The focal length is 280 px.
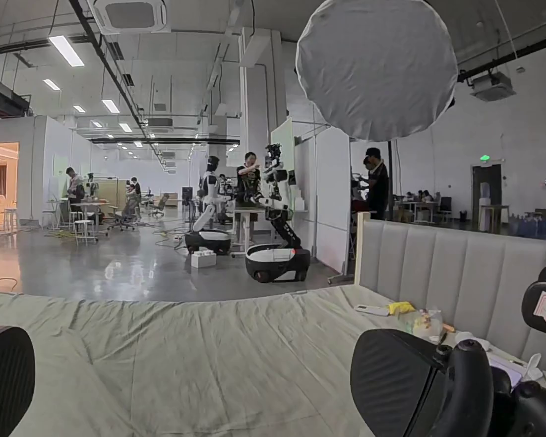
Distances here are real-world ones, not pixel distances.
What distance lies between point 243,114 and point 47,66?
5683mm

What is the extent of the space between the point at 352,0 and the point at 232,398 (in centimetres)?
151.8

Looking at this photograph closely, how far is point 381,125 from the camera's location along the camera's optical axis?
143.6cm

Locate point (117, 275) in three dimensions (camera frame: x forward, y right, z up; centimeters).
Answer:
(295.3, -179.4, -72.1)

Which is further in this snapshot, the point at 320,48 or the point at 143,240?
the point at 143,240

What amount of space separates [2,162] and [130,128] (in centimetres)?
384.9

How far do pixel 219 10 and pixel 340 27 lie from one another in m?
5.642

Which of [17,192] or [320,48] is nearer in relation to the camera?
[320,48]

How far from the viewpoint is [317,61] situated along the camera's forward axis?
128.2 centimetres

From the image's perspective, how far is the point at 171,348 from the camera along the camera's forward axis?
2.592ft

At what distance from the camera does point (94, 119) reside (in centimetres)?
656.2

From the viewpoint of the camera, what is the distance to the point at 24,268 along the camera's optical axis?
250.9 centimetres

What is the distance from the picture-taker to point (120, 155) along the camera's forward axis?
676.9 cm

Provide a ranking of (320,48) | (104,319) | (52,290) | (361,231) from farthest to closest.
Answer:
1. (52,290)
2. (361,231)
3. (320,48)
4. (104,319)

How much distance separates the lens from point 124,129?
7.031 m

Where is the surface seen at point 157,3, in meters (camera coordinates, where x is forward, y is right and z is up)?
(2.491, -1.207, 2.563)

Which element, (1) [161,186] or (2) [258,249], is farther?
(1) [161,186]

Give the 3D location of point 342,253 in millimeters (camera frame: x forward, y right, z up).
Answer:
(3236, 808, -400)

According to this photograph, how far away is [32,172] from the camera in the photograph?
16.600 feet

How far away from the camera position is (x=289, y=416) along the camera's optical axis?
1.790 ft

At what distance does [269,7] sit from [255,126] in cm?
276.1

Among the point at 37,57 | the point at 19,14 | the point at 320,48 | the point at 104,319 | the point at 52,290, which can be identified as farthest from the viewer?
the point at 37,57

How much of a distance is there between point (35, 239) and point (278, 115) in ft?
19.497
